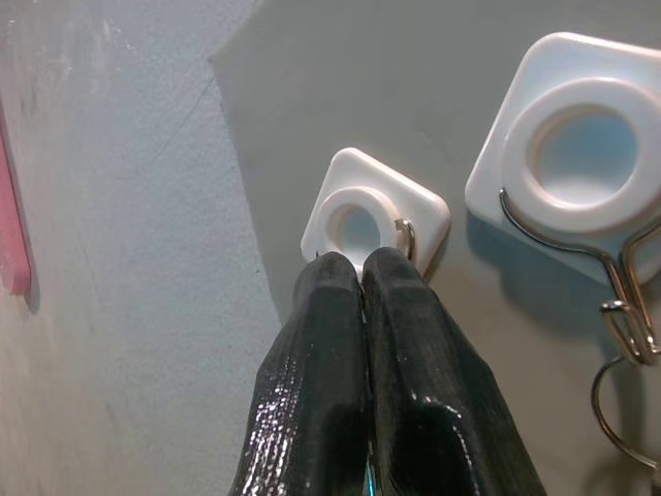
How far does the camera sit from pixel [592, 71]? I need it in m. Roughly 0.080 m from the viewpoint.
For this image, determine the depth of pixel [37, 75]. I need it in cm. Maybe 34.9 cm.
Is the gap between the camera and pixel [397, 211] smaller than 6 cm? No
